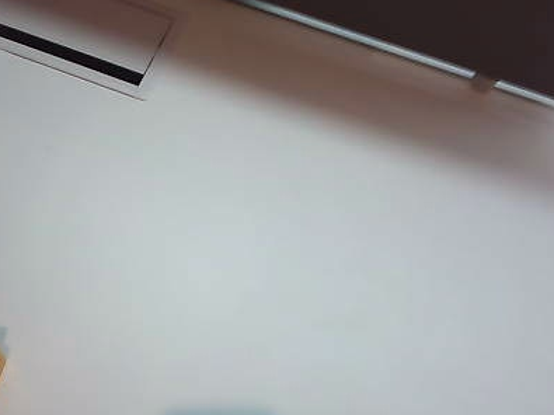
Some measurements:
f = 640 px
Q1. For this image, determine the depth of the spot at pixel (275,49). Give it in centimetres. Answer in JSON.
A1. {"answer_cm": 67.6}

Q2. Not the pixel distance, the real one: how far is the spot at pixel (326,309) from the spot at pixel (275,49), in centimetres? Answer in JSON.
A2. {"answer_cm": 28.6}

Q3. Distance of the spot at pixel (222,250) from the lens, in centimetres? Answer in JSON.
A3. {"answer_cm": 55.4}

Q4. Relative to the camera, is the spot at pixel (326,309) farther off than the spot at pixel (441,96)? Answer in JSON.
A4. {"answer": false}

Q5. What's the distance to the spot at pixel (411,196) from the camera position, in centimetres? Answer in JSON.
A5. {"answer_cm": 61.4}

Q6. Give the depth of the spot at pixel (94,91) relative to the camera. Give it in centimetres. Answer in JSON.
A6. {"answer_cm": 61.4}

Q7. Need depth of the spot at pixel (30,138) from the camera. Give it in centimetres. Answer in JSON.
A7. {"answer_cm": 57.7}

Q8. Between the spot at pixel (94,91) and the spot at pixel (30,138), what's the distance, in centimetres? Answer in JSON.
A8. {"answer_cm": 7.9}

